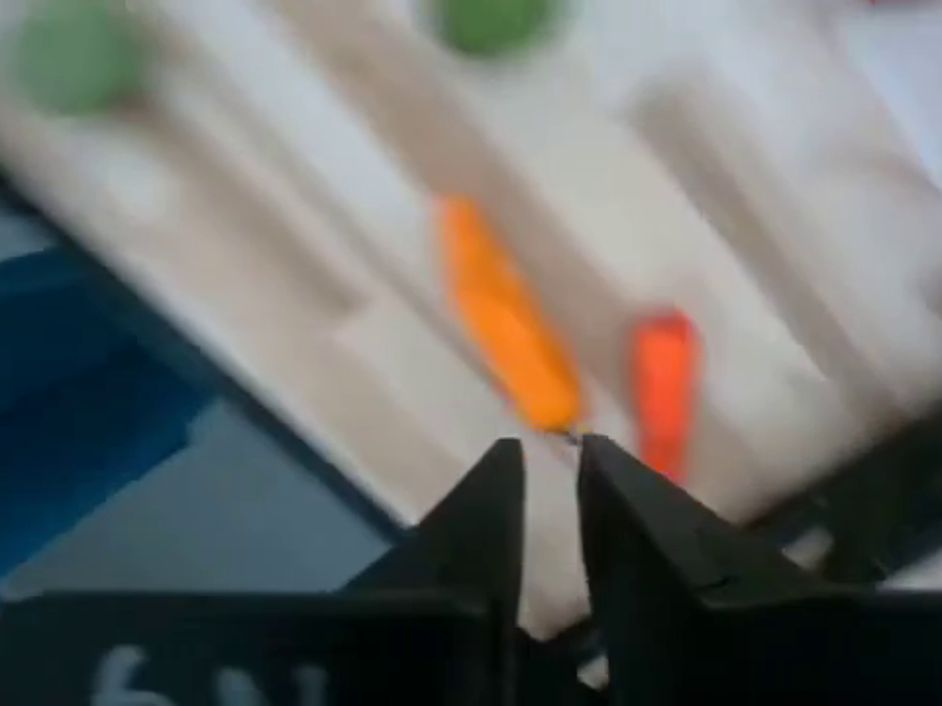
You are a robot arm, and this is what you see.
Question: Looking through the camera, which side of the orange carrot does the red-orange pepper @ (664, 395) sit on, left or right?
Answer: right

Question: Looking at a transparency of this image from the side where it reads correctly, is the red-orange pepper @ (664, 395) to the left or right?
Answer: right

